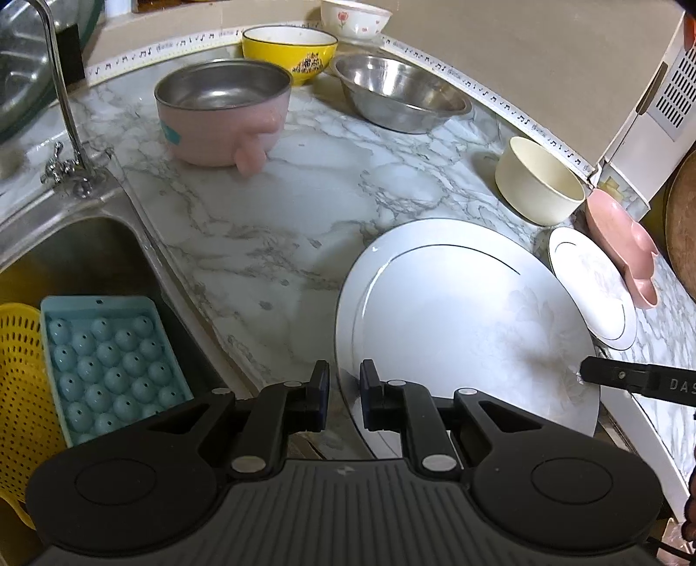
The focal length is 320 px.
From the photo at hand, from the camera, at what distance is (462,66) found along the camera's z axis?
0.383m

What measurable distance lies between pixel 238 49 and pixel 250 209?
12.62 inches

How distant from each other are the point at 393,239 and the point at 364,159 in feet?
0.487

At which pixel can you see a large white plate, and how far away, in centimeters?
(457,327), 20.7 centimeters

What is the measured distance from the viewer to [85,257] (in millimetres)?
254

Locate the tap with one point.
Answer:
[65,109]

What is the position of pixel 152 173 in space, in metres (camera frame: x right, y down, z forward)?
(-0.180, -0.108, 0.252)

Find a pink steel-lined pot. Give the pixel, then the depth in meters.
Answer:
(222,117), 0.204 meters

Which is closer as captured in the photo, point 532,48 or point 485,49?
point 532,48

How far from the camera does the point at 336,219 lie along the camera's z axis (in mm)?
259

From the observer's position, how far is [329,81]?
1.385ft

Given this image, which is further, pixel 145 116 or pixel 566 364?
pixel 145 116

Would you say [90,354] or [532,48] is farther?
[532,48]

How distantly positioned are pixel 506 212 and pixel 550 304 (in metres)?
0.147

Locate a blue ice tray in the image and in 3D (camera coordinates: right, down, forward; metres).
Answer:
(108, 356), at (-0.229, 0.065, 0.251)

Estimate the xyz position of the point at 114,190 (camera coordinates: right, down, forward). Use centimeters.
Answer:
(-22.8, -9.8, 25.2)

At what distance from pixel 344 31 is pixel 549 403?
512 millimetres

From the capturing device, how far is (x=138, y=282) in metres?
0.299

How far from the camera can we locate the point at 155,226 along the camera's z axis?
0.222 metres

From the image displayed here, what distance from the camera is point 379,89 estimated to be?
15.33 inches

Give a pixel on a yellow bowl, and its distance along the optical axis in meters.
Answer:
(291, 52), 0.314 meters

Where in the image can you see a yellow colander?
(21, 374)

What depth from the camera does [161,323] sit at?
324 mm
